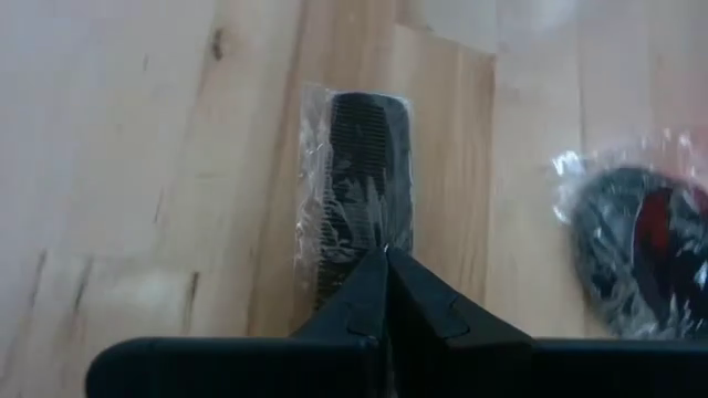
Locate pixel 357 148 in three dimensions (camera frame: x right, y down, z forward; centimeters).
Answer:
(0.0, -1.6, 10.8)

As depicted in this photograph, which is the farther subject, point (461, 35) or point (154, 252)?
point (461, 35)

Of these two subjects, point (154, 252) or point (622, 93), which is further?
point (622, 93)

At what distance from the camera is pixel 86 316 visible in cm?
8.2

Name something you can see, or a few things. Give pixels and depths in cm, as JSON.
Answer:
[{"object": "wrapped black comb", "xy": [358, 189], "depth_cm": 10.6}, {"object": "wrapped dark disc", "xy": [641, 248], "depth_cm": 12.5}, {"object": "wooden table", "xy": [134, 165], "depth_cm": 8.9}]

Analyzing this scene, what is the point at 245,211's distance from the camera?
96 mm

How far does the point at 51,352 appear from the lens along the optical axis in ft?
0.260

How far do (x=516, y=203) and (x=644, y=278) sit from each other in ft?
0.179

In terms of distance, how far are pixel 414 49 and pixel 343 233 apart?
65 millimetres

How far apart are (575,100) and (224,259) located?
0.450ft

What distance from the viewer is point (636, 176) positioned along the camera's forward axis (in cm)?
13.1

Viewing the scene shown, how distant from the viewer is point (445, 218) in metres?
0.111

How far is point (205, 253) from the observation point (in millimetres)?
93

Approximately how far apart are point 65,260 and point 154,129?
1.44 inches

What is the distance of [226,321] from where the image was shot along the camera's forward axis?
0.093 m

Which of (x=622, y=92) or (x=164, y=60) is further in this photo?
(x=622, y=92)

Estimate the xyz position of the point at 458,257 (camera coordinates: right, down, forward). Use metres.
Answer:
(0.031, 0.017, 0.109)

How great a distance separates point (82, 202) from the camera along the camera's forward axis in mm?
84
